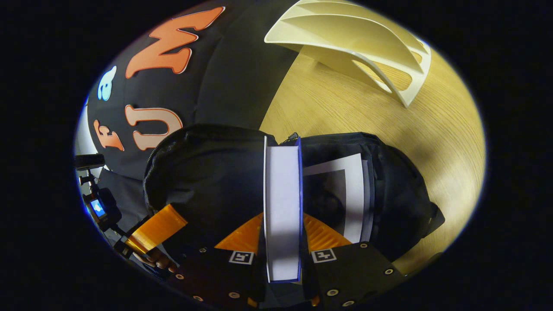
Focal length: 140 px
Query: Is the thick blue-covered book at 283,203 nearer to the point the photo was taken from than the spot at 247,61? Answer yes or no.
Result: Yes
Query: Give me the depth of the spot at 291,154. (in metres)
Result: Depth: 0.136 m.
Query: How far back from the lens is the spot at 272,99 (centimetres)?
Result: Depth: 54.4 cm.
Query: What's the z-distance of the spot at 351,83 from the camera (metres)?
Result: I'd estimate 0.210 m.
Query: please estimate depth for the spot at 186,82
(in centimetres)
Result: It's 34.0 cm away.
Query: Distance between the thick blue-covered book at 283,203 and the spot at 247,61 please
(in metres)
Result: Just about 0.501 m.
